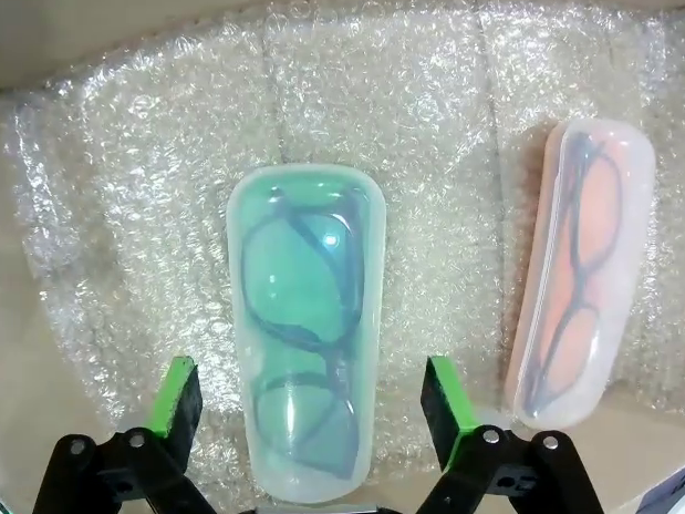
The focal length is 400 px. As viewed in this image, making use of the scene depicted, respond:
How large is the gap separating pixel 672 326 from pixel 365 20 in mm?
236

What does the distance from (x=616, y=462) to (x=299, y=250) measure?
205 mm

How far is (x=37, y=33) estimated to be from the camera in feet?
0.290

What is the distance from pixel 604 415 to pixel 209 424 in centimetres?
23.1

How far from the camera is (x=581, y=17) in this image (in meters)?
0.146

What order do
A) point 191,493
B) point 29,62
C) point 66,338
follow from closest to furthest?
point 191,493
point 29,62
point 66,338

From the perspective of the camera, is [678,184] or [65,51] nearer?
[65,51]

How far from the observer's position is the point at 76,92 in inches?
5.25

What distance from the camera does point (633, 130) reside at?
148mm

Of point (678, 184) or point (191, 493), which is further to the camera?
point (678, 184)

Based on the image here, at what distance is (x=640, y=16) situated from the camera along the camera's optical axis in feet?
0.443

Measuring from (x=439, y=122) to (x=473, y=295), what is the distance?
0.269 ft

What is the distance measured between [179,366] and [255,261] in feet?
0.161

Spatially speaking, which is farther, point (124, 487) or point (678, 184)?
point (678, 184)

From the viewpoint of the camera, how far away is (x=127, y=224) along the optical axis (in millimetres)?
160

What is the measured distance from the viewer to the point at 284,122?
15.6 centimetres

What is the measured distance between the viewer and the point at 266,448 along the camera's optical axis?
0.176 m

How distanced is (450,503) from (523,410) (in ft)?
0.440

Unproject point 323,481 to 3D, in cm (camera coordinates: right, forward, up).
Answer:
(-1.0, 18.5, -11.7)

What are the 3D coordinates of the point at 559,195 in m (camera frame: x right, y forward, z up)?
(0.095, 0.154, 0.027)

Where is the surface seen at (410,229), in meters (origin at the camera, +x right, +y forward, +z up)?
(0.030, 0.173, 0.012)

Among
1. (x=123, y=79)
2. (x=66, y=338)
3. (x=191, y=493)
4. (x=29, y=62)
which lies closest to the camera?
(x=191, y=493)

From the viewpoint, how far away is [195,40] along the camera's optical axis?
0.437ft
